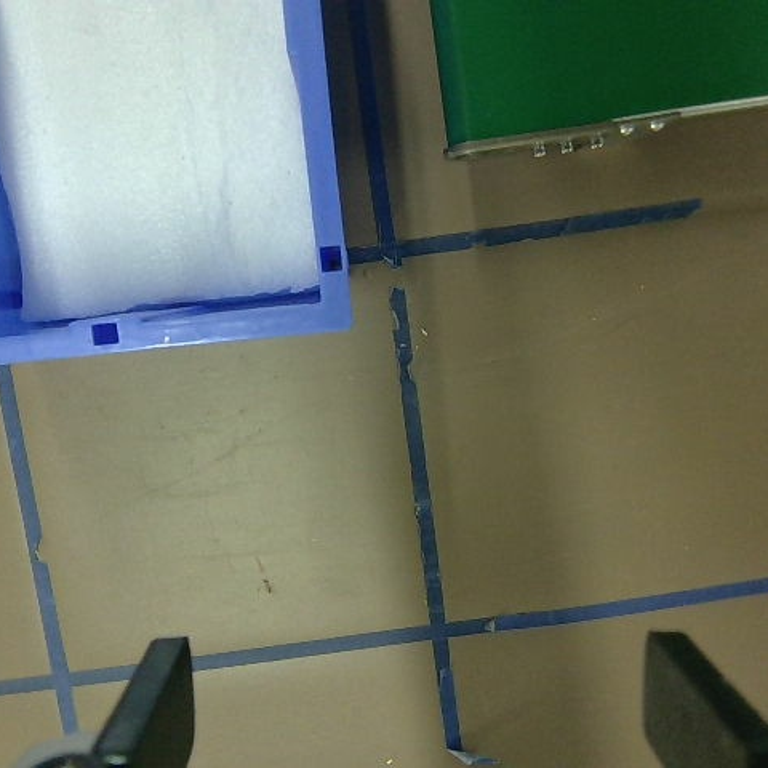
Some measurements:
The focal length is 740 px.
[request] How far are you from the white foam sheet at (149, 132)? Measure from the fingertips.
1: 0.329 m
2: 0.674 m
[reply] 1
